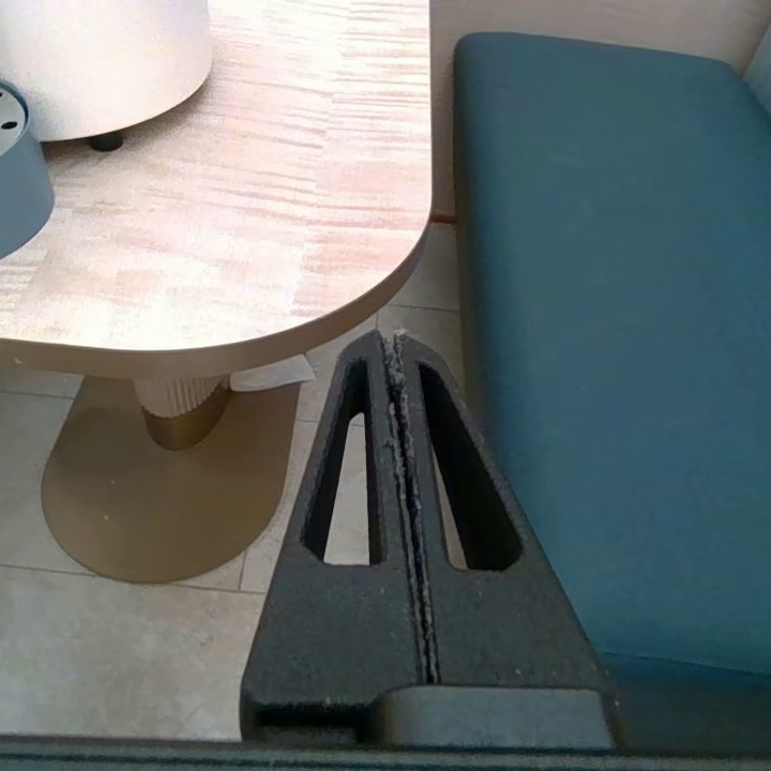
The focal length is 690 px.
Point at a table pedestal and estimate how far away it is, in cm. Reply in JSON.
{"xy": [166, 467], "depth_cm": 111.0}
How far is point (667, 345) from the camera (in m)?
0.721
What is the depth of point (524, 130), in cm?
101.9
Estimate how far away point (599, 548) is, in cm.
56.9
